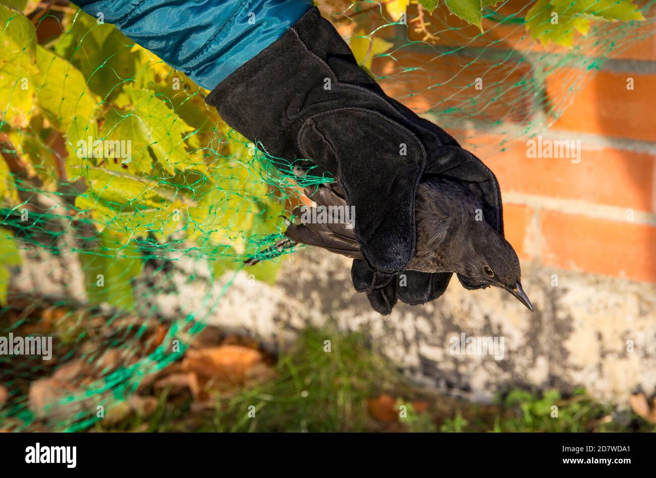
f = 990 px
the black bird z-depth: 74 cm
closer: the green leaf at [148, 132] or the orange brick at [518, 229]: the green leaf
the black leather glove distance from viewpoint: 75 cm
more remote of the point at [201, 24] and the point at [482, 382]: the point at [482, 382]
depth reading for the point at [589, 275]: 109 cm
the point at [356, 168] distance to camera: 74 cm
